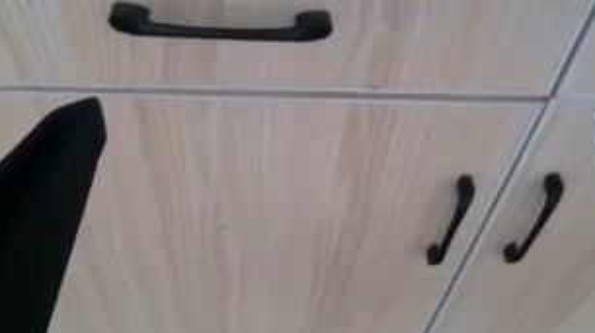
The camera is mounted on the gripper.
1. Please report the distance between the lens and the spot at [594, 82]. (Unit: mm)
433
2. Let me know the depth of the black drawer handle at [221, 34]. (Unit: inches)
14.7
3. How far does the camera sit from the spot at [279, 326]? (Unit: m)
0.733
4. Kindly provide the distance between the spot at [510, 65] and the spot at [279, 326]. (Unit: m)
0.427
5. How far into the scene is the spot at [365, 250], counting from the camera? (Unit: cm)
60.3
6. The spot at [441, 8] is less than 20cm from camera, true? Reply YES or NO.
NO.
